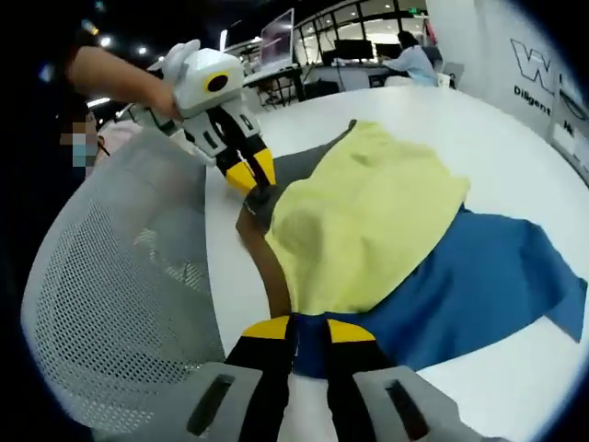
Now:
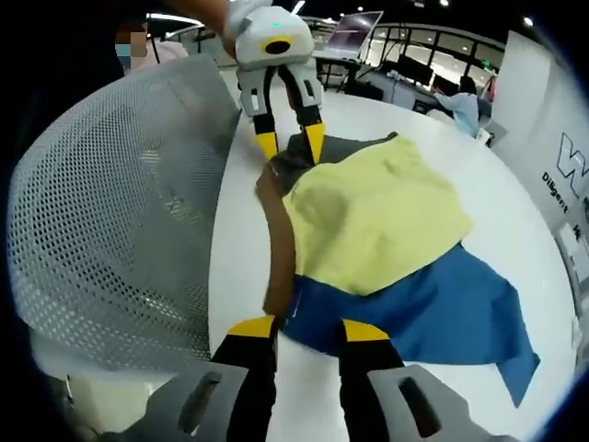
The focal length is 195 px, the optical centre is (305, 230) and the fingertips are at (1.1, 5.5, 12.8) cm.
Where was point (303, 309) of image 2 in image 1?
[304, 346]
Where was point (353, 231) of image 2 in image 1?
[337, 245]
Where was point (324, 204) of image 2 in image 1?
[301, 231]
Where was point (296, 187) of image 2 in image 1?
[274, 218]
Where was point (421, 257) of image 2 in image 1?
[420, 246]
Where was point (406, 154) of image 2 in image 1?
[371, 137]
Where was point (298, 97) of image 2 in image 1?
[239, 131]
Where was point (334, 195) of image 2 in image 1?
[309, 215]
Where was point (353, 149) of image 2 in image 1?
[320, 156]
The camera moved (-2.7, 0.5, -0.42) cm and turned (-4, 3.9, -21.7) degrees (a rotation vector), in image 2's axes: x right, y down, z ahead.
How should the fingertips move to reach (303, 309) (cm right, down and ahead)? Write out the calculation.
Match in image 1: (304, 346)
Lens distortion: too large to triangulate
Depth by eye ~ 11.9 cm
Right of the camera ~ -0.1 cm
Down from the camera ~ 5.1 cm
From the fingertips = (right, down, depth) - fingertips = (-0.1, 5.1, 11.9) - (1.1, 5.5, 12.8) = (-1.2, -0.4, -0.9) cm
Between the fingers? yes
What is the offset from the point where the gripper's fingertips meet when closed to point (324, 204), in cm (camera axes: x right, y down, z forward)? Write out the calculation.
Match in image 1: (301, 231)
Lens distortion: small
Corrected for the turn = (301, 231) rotated by (4, -3.9, 21.7) degrees = (290, 214)
Disparity in x = 290 - 324 = -34 px
Pixels from centre = 290 - 305 = -15 px
Depth = (focal length * move right - pixels from centre * move ahead) / disparity = (195 * (-2.7) - (-15) * (-0.42)) / (-34) = (-526.5 - 6.3) / (-34) = -532.8 / (-34) = 15.7 cm
Right of the camera = (x - centre x) * depth / focal length = (324 - 305) * 15.7 / 195 = 1.5 cm
Down from the camera = (y - centre y) * depth / focal length = (204 - 230) * 15.7 / 195 = -2.1 cm
From the fingertips = (right, down, depth) - fingertips = (1.5, -2.1, 15.7) - (1.1, 5.5, 12.8) = (0.4, -7.6, 2.9) cm
Between the fingers? no
